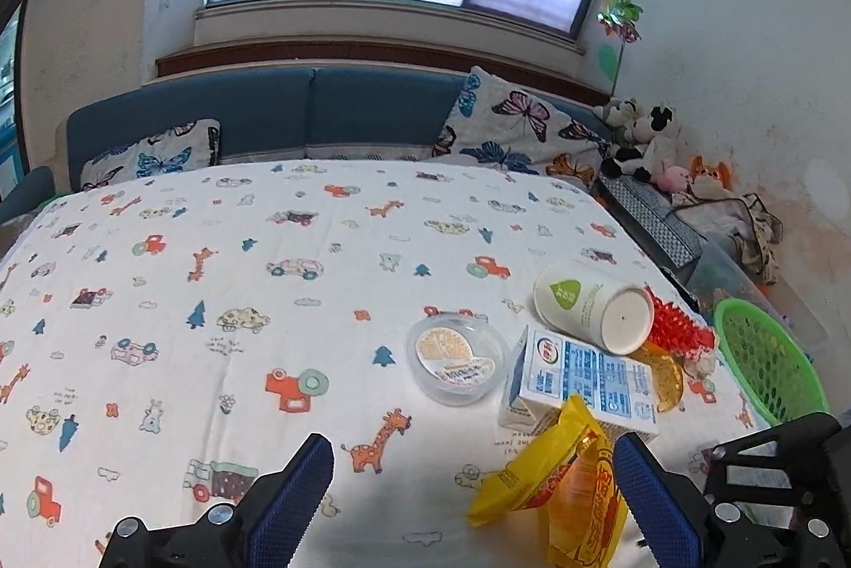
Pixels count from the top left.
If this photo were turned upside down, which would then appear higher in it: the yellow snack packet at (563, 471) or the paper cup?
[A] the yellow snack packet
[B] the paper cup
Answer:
A
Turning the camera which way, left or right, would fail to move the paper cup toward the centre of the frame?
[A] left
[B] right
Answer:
A
